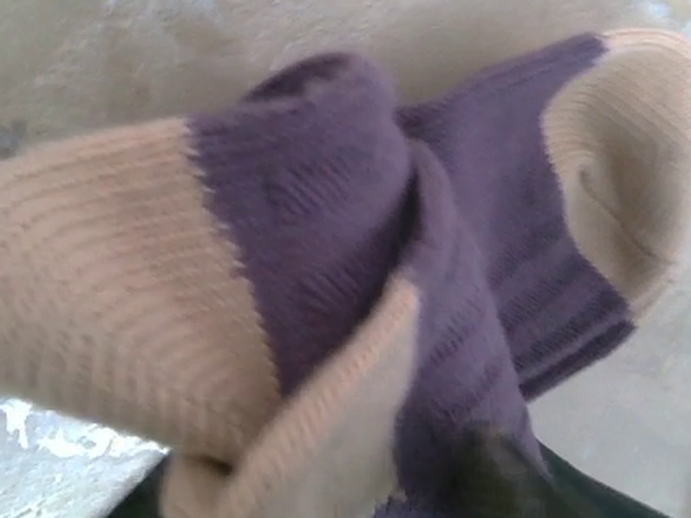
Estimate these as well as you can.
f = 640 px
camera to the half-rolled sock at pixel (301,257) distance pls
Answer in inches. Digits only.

3.2

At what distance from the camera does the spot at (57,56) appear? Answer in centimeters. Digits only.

8.5

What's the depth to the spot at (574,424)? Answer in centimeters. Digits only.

20.6

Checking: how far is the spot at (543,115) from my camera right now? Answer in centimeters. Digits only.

12.7

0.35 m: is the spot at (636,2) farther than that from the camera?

no

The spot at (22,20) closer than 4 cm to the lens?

no

